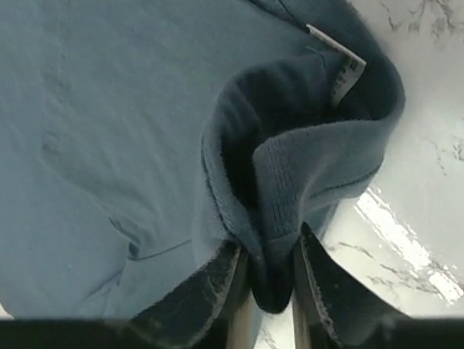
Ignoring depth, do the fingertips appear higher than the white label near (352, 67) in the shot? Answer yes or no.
no

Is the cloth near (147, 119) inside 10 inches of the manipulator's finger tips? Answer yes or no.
yes

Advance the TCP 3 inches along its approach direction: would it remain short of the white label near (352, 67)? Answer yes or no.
no

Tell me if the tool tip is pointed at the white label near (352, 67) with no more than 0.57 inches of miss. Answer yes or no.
no

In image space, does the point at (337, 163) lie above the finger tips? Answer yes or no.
yes

